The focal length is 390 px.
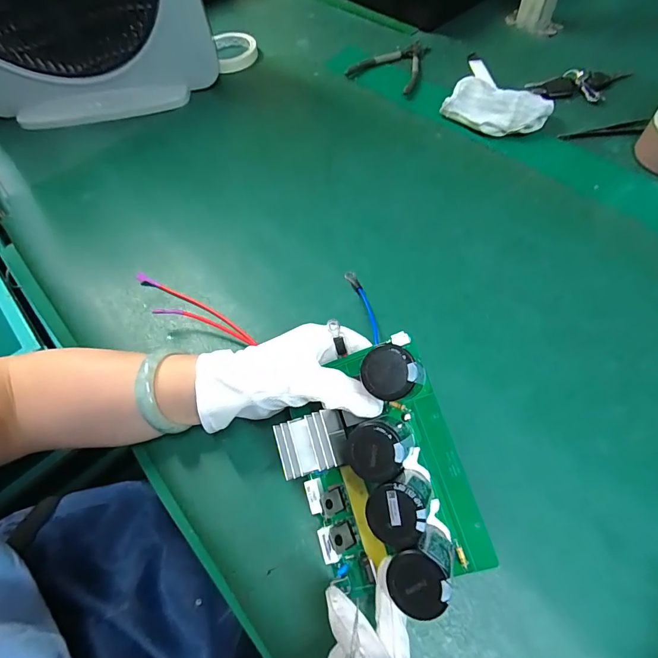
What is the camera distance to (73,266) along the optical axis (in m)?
0.459

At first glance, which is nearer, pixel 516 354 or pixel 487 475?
pixel 487 475

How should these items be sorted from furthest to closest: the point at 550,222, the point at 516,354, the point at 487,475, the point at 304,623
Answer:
the point at 550,222
the point at 516,354
the point at 487,475
the point at 304,623

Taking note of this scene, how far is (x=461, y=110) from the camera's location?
1.682 feet

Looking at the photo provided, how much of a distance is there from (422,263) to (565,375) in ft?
0.567

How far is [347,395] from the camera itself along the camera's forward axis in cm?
26.0

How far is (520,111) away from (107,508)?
2.153 feet

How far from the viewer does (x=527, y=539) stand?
0.287 m

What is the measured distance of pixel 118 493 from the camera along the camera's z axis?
414 millimetres

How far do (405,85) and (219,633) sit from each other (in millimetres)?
677

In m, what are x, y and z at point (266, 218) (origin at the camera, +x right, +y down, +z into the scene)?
(-0.077, -0.137, 0.481)

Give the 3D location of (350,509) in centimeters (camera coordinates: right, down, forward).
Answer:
(1.6, 12.9, 27.9)

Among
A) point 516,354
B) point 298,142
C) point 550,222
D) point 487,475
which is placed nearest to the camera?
point 487,475

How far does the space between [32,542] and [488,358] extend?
0.454m

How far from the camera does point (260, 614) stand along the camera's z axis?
0.902 feet

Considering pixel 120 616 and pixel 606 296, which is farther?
pixel 606 296

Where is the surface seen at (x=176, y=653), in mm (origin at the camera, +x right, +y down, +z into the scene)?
(-125, 266, 319)

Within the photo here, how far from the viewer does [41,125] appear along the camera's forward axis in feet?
1.888

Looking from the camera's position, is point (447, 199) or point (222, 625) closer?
point (222, 625)

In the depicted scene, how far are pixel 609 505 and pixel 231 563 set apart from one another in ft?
0.932

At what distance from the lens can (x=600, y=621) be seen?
0.849 feet

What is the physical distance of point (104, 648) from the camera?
12.10 inches

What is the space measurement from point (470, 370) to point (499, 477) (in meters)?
0.092
